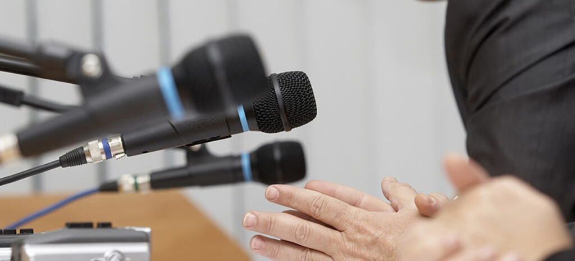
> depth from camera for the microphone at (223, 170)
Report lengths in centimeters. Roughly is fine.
106 cm.
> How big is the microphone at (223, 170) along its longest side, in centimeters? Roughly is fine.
24 cm.
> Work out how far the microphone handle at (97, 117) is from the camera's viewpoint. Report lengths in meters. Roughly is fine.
0.63 m.
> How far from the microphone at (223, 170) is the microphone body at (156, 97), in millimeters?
452 mm.
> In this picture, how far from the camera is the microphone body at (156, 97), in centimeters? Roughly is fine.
62 cm.
